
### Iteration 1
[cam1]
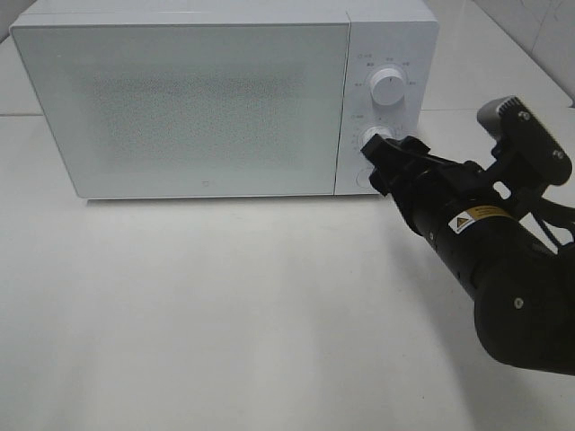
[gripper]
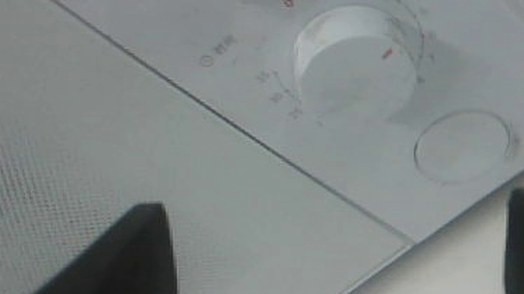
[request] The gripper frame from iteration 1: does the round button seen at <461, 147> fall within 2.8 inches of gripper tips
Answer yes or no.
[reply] no

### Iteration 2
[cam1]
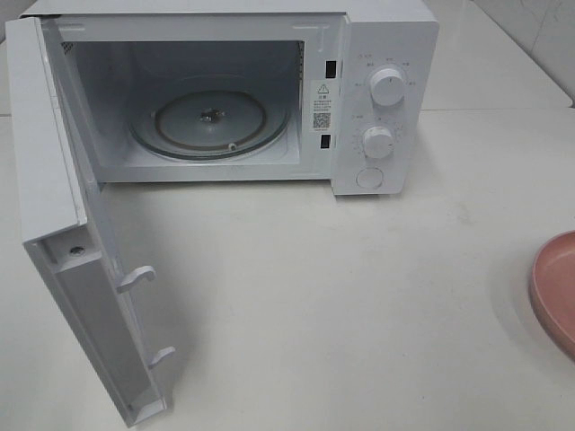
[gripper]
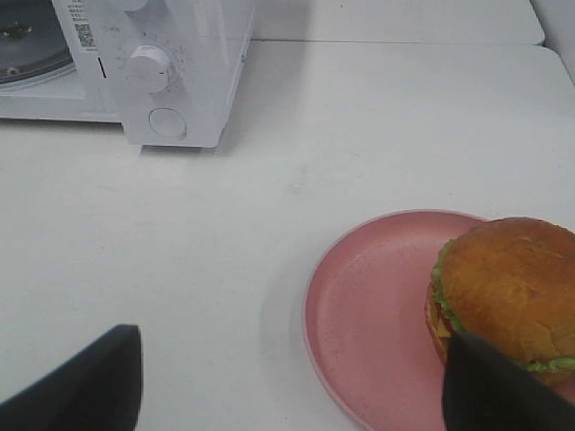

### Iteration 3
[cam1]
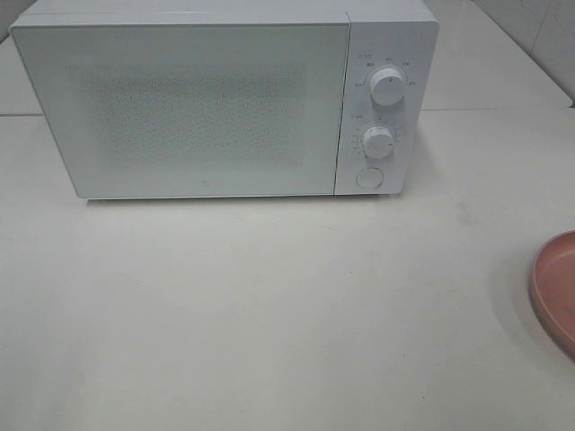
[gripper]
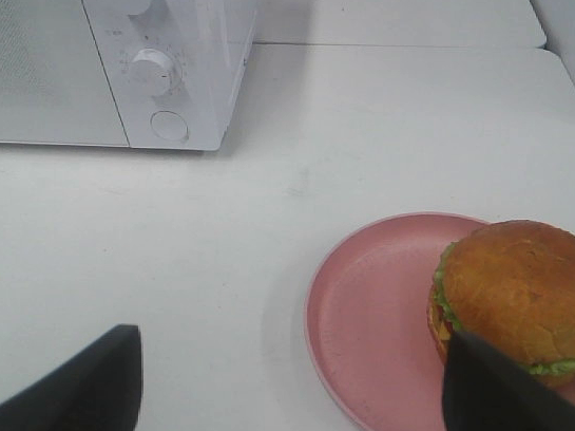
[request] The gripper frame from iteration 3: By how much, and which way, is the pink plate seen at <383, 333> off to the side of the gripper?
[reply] 2.6 inches right
